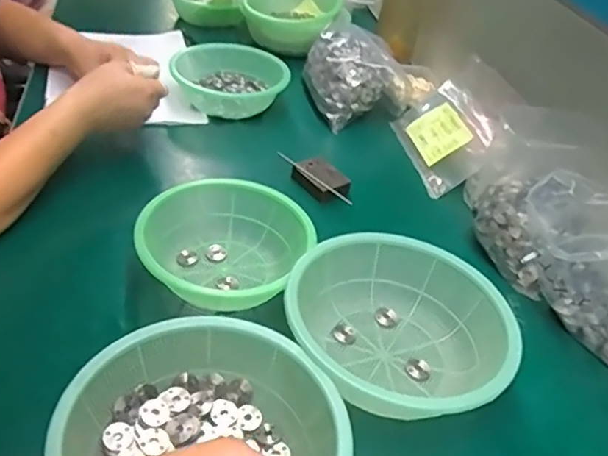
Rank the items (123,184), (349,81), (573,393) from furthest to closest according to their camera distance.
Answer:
1. (349,81)
2. (123,184)
3. (573,393)

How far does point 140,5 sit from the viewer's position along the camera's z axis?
3.942 feet

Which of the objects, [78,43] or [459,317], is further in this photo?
[78,43]

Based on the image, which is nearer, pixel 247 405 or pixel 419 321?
pixel 247 405

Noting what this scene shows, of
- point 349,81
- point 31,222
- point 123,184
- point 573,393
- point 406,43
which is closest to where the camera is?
point 573,393

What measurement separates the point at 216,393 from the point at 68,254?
0.272 metres

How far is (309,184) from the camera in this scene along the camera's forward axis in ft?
2.347

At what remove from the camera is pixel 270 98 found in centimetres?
81.0

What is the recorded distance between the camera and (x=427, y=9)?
95.9 centimetres

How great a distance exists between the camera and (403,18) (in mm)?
975

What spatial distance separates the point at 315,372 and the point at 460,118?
473mm

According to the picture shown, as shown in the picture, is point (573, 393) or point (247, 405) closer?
point (247, 405)

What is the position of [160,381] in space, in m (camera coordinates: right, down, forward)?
(-0.110, 0.118, 0.448)

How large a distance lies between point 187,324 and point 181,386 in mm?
51

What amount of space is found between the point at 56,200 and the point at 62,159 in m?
0.046

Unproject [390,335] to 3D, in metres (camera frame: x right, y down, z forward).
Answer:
(0.079, 0.099, 0.545)

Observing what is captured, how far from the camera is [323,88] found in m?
0.841

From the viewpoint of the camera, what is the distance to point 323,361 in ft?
1.466

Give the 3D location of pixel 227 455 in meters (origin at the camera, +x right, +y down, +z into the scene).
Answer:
(-0.033, 0.099, 0.255)

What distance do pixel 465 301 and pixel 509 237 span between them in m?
0.101

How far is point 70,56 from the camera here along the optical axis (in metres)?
0.851

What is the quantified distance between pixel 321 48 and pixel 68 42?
0.372m

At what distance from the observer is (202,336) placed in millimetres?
451
